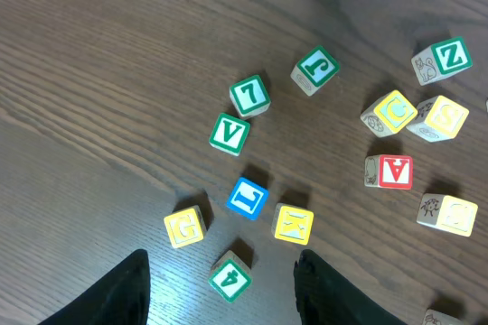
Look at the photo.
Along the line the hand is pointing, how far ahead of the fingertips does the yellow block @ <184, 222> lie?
roughly 0.145 metres
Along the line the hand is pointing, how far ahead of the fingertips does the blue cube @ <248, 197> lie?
roughly 0.153 metres
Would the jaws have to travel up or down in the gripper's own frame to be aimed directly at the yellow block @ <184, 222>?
down
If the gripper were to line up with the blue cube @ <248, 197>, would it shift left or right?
right
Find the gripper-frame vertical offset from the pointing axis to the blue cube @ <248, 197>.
0.072 metres down
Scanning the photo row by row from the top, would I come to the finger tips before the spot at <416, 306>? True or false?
true
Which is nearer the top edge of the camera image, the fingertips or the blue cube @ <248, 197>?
the blue cube @ <248, 197>
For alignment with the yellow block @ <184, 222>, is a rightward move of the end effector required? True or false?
false
